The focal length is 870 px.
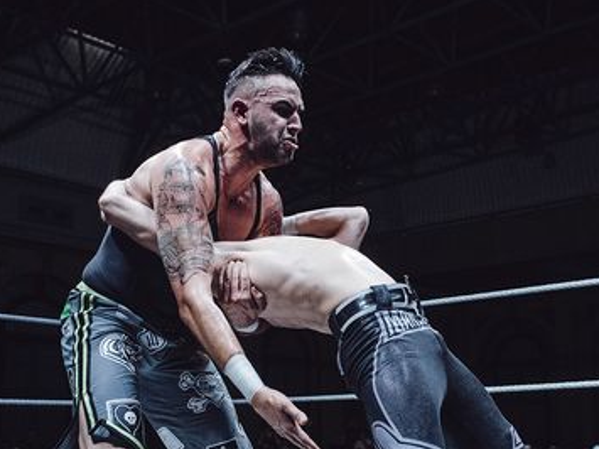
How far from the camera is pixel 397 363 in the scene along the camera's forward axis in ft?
5.22

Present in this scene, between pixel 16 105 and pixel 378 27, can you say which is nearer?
pixel 378 27

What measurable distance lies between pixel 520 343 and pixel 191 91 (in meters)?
6.78

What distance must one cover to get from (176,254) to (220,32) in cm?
755

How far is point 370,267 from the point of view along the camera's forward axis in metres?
1.79

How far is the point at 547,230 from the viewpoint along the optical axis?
1217 cm

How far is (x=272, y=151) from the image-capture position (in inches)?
76.7

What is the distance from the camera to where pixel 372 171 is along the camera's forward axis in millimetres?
13102

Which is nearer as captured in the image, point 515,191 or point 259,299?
point 259,299

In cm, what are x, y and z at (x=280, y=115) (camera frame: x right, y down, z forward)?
(-4, -24, 194)

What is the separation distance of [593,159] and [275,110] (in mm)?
10714

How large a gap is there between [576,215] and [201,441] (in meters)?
10.7

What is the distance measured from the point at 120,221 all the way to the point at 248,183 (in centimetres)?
31

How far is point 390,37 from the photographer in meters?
9.67

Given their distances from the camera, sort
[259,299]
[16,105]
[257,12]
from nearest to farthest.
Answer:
[259,299], [257,12], [16,105]

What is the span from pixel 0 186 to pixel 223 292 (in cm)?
1036

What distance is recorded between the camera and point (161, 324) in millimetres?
2152

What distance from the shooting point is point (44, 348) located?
1186cm

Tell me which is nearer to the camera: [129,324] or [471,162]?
[129,324]

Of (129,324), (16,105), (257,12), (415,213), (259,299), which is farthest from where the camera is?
(415,213)

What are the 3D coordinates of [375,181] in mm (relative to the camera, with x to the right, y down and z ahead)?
(1236, -696, 14148)

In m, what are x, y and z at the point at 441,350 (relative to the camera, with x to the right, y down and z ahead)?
(0.28, 0.24, 1.68)

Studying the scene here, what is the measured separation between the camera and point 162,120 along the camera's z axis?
37.6ft
